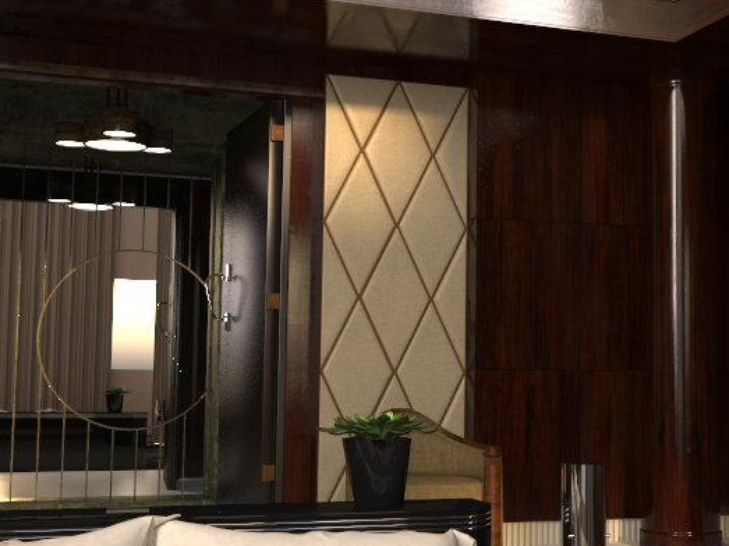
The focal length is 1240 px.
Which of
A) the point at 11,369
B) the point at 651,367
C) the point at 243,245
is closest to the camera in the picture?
the point at 651,367

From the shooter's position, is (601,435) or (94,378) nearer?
(601,435)

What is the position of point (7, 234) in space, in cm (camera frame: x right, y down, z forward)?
(-178, -19, 645)

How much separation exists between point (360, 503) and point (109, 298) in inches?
162

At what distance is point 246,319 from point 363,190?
786mm

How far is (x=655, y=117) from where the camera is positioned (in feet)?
16.0

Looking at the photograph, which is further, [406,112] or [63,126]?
[63,126]

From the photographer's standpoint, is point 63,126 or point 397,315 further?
point 63,126

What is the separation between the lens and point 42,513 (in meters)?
2.54

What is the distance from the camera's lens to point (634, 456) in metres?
5.05

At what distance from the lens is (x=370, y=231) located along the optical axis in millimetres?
4935

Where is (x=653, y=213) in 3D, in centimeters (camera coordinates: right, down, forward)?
(115, -24, 486)

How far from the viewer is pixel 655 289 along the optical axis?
15.8 feet

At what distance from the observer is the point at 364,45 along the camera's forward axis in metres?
4.72

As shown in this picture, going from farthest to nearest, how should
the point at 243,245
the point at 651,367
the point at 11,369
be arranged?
1. the point at 11,369
2. the point at 243,245
3. the point at 651,367

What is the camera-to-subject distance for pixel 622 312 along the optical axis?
510 cm

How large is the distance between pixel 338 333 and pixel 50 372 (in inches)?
85.4

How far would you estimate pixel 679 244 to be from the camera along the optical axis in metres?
4.79

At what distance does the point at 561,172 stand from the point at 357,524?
2812 millimetres

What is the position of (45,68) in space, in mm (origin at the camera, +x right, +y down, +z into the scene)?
(-1185, -764, 4773)

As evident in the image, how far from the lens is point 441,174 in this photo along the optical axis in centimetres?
504

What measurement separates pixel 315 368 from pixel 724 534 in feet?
6.21

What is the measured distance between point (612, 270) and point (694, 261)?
1.38 ft
